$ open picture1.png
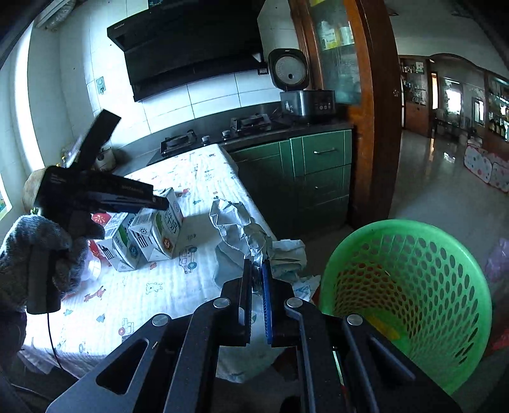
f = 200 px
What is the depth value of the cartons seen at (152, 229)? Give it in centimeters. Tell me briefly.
Roughly 22.0 centimetres.
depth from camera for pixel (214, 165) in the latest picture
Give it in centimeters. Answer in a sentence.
I'd estimate 53.7 centimetres.
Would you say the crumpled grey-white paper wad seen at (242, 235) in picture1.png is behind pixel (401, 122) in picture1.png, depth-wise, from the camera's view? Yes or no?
no
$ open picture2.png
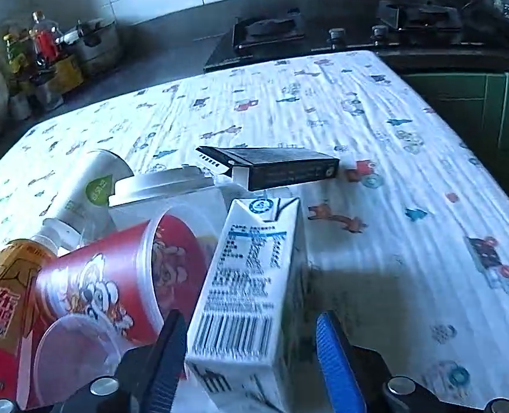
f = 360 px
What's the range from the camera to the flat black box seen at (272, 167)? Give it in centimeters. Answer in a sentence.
The camera is 26.1 centimetres from the flat black box seen at (272, 167).
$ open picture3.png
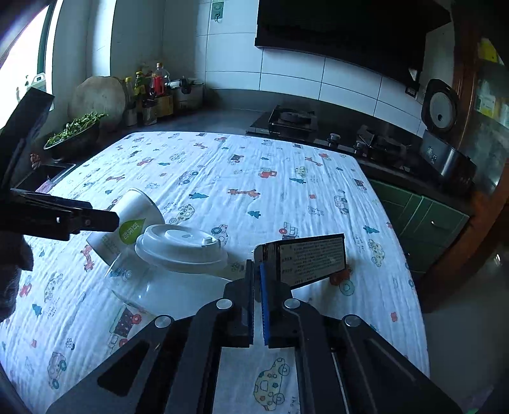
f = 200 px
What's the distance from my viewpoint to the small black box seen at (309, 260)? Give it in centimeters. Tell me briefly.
Looks like 16.4 centimetres.
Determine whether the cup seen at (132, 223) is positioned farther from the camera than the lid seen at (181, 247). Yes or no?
yes
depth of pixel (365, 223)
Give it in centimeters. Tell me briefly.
Around 28.6 centimetres.
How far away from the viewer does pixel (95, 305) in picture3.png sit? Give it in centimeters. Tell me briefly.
Around 14.4 centimetres.
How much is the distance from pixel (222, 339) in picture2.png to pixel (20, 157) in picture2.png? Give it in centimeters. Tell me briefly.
Just about 64.8 centimetres.
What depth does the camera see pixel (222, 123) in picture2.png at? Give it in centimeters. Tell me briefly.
Depth: 46.9 centimetres.
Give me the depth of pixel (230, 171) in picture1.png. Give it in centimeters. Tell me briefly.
Approximately 47.4 centimetres.
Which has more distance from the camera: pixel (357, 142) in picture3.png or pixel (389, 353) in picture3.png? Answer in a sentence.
Pixel (357, 142) in picture3.png is further.
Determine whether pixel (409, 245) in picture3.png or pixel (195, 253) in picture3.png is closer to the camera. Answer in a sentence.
Pixel (195, 253) in picture3.png is closer.
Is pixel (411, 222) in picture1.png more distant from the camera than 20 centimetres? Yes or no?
yes
